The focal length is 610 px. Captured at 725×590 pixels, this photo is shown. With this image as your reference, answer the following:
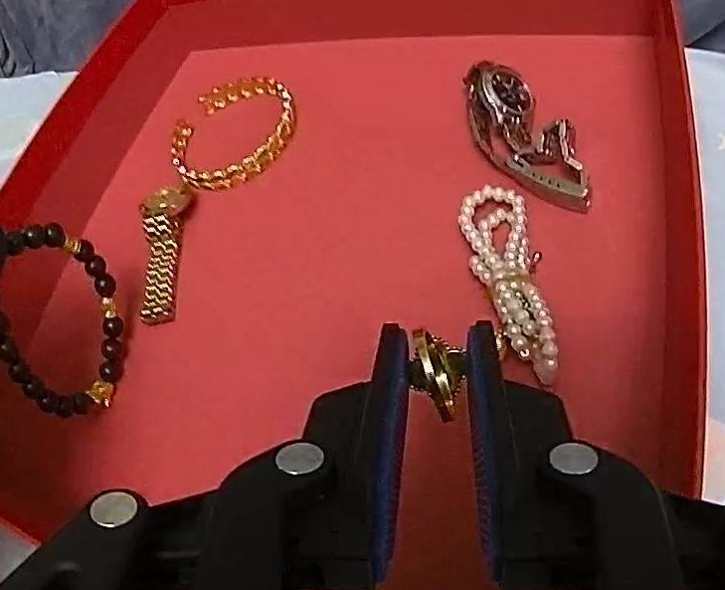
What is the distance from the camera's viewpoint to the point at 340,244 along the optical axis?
214 millimetres

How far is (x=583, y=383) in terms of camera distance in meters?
0.16

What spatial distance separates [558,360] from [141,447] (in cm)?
13.8

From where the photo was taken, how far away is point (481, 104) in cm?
21.3

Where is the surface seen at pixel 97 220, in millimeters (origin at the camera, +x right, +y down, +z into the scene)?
(-120, -29, 257)

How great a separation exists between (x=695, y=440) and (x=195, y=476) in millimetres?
145

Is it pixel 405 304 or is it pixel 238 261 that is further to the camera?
pixel 238 261

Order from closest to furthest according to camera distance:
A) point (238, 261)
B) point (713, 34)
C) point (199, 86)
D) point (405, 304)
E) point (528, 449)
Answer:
1. point (528, 449)
2. point (405, 304)
3. point (238, 261)
4. point (199, 86)
5. point (713, 34)

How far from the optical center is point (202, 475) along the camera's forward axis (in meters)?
0.18

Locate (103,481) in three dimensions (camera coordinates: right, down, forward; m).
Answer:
(-0.090, 0.067, 0.193)

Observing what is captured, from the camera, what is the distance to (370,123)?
238mm

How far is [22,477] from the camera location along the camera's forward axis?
0.663ft

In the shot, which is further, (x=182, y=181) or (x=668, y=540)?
(x=182, y=181)

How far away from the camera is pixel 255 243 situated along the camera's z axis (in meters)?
0.23

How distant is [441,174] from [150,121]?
6.09 inches

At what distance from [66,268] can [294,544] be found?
21.5 centimetres

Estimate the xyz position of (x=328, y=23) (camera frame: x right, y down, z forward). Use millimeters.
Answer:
(-18, -124, 262)

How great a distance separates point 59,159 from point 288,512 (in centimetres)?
21.7

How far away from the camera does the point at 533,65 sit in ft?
0.74

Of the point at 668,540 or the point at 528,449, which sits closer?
the point at 668,540

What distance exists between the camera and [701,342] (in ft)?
0.36

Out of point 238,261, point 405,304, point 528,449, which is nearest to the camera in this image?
point 528,449
